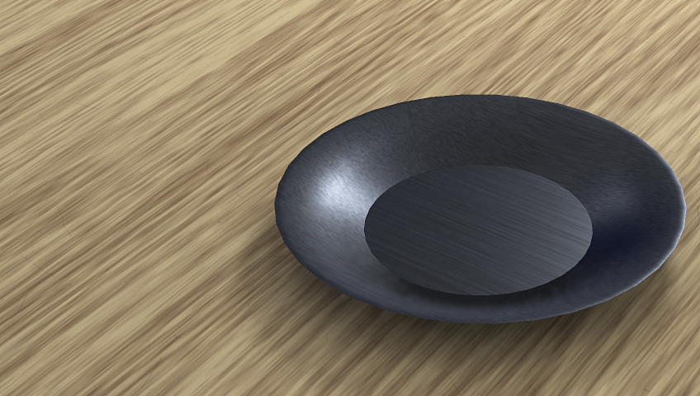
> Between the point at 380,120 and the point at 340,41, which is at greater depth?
the point at 340,41
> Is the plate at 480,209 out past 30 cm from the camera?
yep
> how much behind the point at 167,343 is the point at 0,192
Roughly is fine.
roughly 10 cm
